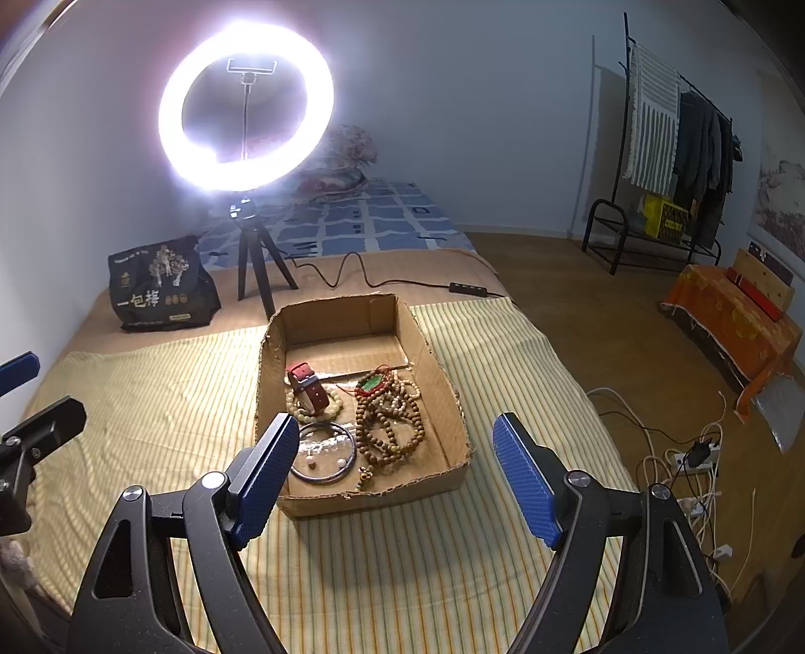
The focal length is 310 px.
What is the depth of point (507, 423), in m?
0.101
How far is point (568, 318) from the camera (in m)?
1.080
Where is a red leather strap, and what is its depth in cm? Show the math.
Position in the image: (303, 380)
Edge pixels: (294, 366), (321, 412)
Apparent size = √((321 − 294)² + (412 − 366)²) = 53 px
Actual size ≈ 5.4 cm
Distance from the camera = focal length × actual size / apparent size = 310 × 5.4 / 53 = 31.6 cm
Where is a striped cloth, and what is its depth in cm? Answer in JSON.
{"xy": [446, 573], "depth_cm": 19.4}
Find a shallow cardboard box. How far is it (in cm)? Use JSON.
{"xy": [345, 337], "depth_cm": 42.6}
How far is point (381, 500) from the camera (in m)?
0.217
